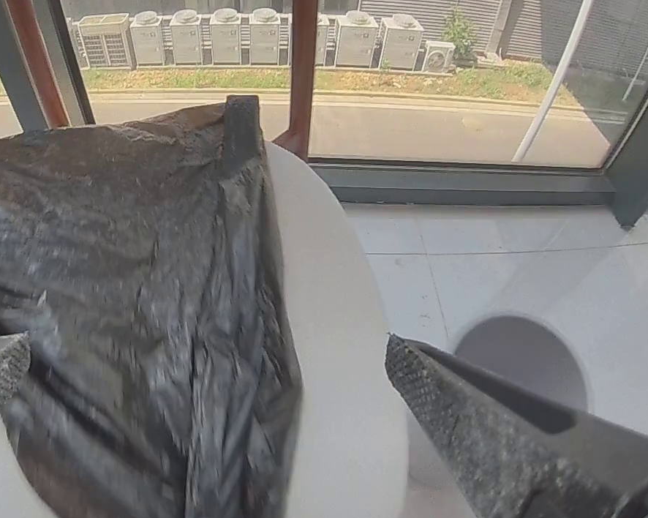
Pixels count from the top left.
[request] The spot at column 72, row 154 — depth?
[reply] Around 9.7 inches.
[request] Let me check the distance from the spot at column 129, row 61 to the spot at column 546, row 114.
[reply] Around 38.6 inches.
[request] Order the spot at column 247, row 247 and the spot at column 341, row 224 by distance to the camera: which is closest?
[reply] The spot at column 247, row 247.
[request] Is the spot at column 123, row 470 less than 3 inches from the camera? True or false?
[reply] False.
